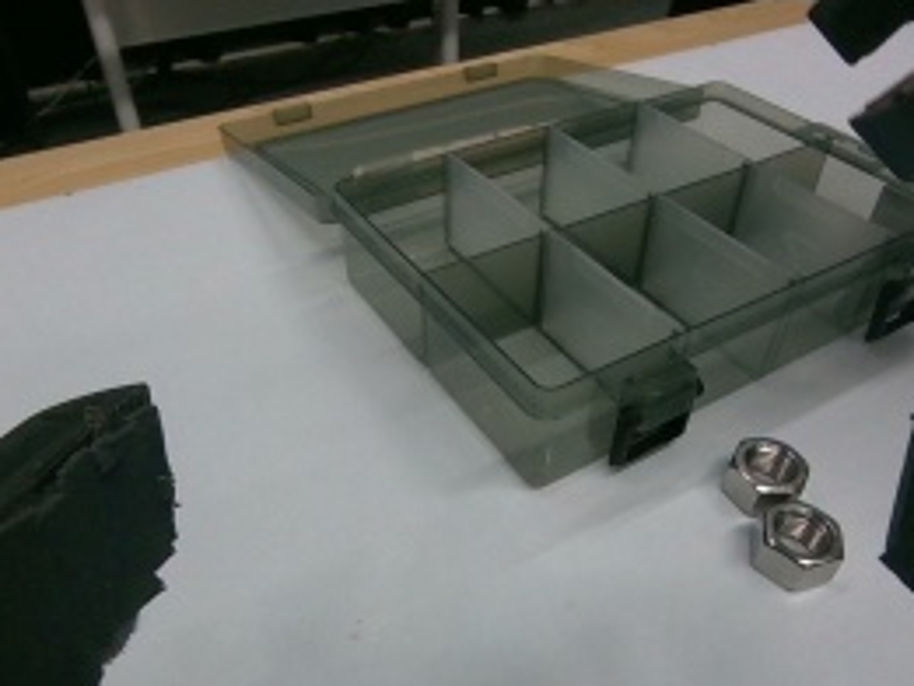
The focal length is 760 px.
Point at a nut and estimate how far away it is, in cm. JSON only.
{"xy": [796, 551], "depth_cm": 19.6}
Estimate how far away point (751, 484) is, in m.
0.214
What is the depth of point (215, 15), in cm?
158.9
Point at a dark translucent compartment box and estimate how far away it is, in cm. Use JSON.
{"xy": [698, 225], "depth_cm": 25.9}
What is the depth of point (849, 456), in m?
0.236
